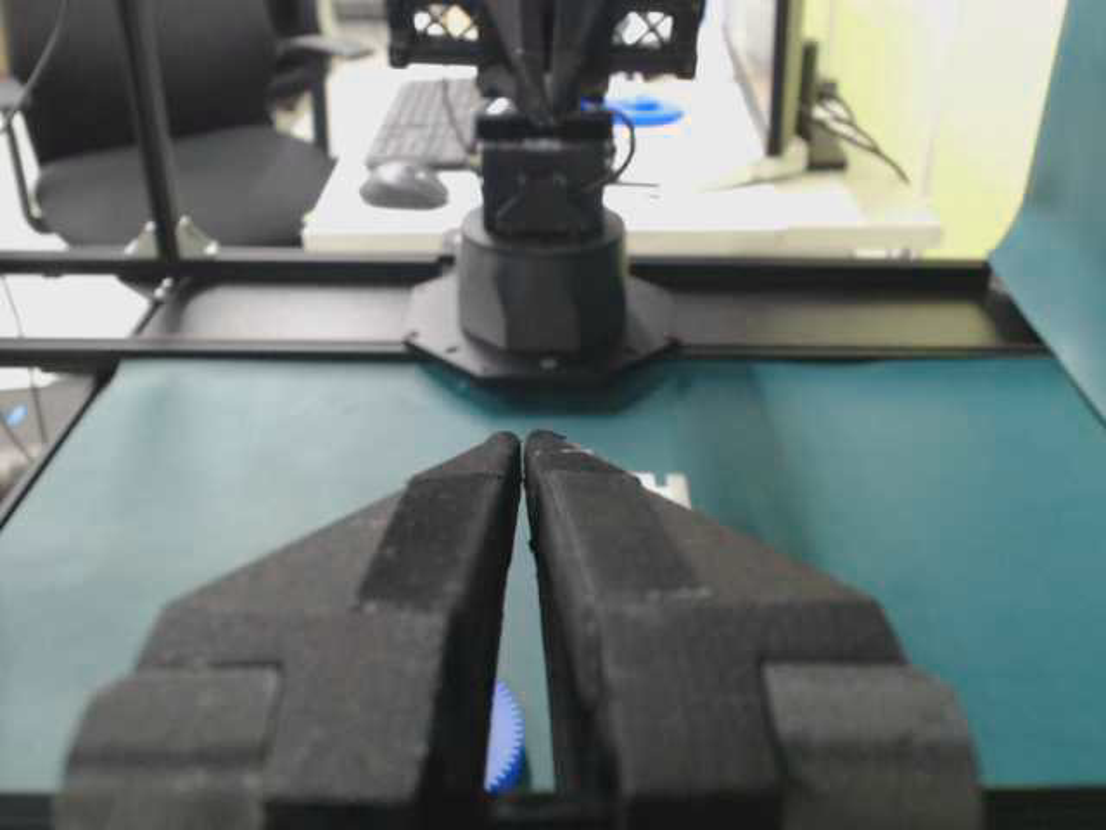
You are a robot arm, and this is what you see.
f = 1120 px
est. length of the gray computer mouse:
72 millimetres.
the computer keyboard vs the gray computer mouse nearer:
The gray computer mouse.
